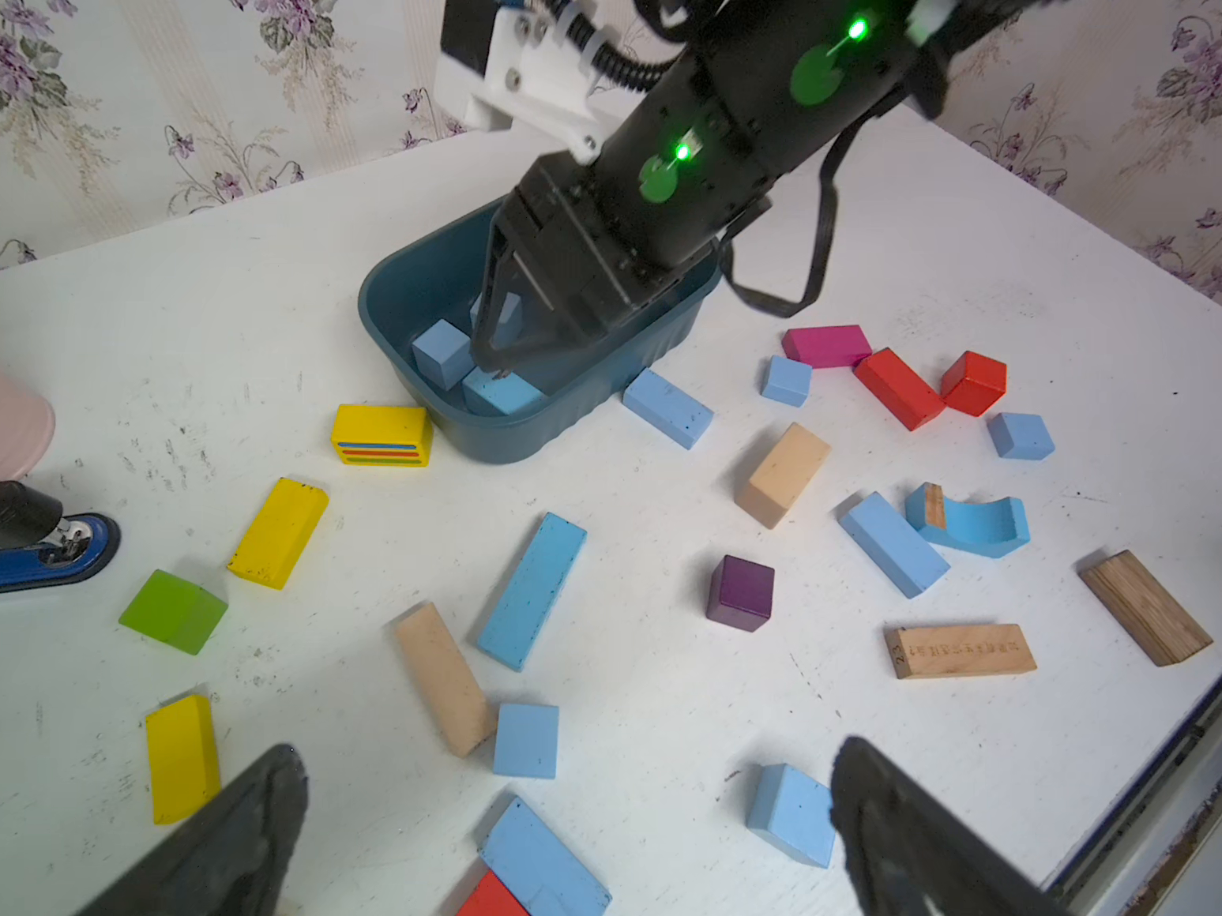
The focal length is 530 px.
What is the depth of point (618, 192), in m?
0.204
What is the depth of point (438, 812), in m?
0.268
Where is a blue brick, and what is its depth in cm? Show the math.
Pixel: (514, 623)
Edges: (497, 659), (566, 521)
Size in pixels = √((566 − 497)² + (659 − 521)²) = 154 px
Actual size ≈ 8.6 cm
Distance = focal length × actual size ÷ size in pixels = 530 × 8.6 ÷ 154 = 29.6 cm
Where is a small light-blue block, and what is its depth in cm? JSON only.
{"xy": [794, 801], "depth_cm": 25.1}
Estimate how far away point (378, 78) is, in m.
0.520
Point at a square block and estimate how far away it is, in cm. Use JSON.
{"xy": [172, 610], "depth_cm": 28.1}
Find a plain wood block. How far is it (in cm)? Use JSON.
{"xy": [1146, 610], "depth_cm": 32.0}
